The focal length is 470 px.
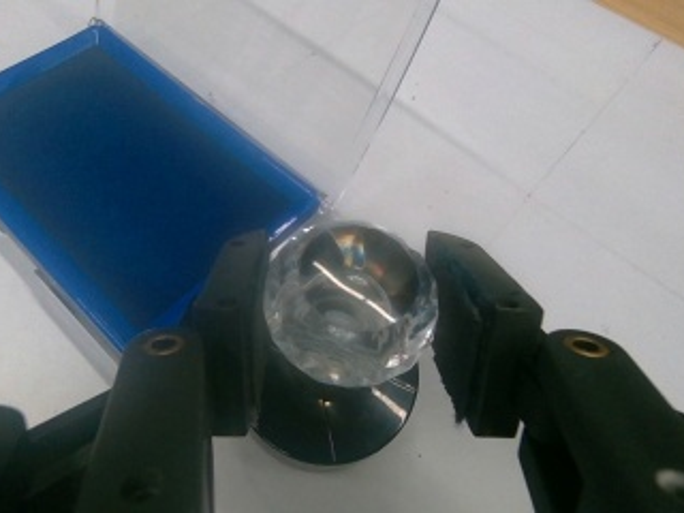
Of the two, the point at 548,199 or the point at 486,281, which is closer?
the point at 486,281

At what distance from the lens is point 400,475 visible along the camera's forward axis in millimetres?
139

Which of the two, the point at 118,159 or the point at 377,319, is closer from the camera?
the point at 377,319

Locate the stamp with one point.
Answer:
(338, 411)

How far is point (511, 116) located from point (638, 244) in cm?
7.8

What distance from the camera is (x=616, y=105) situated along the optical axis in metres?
0.24

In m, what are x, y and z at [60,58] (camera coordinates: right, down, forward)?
(-0.116, -0.082, 0.182)

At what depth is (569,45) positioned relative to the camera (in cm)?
25.5

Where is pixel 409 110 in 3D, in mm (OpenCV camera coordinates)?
(30, -67, 215)

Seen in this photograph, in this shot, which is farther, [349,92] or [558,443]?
[349,92]

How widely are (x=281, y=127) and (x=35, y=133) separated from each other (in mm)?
95

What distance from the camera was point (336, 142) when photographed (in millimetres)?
200

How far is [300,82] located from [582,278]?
0.15 metres

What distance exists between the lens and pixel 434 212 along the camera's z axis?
0.618 feet

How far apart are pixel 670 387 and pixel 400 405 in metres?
0.11

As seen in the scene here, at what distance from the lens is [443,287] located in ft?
0.30

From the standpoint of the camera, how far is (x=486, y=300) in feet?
0.26

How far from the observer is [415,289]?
0.09 m
